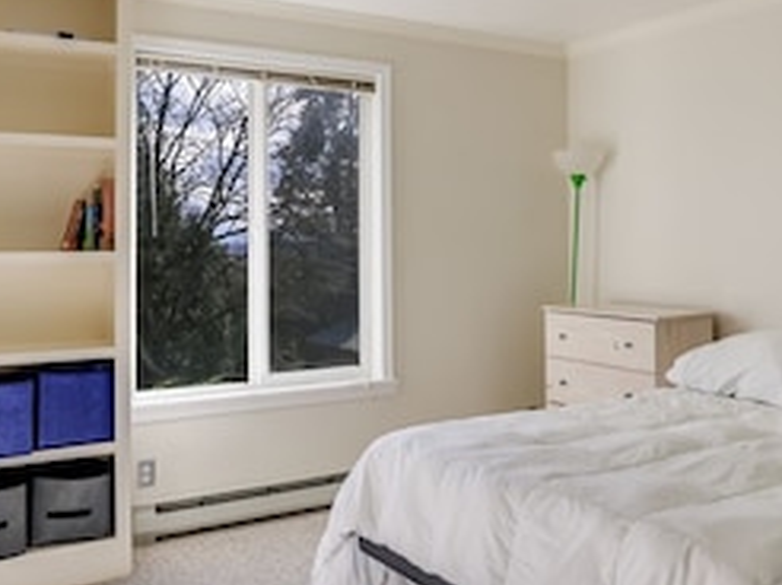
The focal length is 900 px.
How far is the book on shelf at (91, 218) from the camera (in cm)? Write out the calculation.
Edge pixels: (96, 185), (93, 251)
Actual size ≈ 24.0 cm
Size in pixels = √((96 − 93)² + (251 − 185)²) = 66 px
Depth = focal length × actual size / size in pixels = 900 × 24.0 / 66 = 327.3 cm
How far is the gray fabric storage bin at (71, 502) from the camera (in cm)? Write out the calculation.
Edge pixels: (71, 459), (71, 543)
Actual size ≈ 29.5 cm
Size in pixels = 543 − 459 = 84 px
Depth = focal length × actual size / size in pixels = 900 × 29.5 / 84 = 316.1 cm
